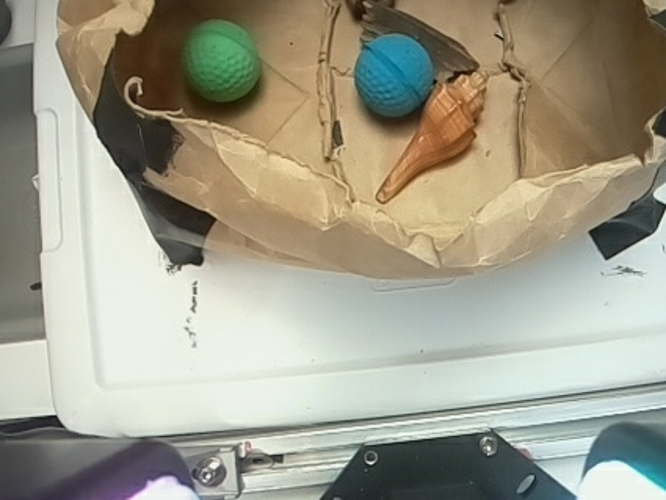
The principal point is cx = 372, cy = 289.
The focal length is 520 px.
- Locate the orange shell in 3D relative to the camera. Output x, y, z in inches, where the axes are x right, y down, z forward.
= (1.3, -3.1, 10.6)
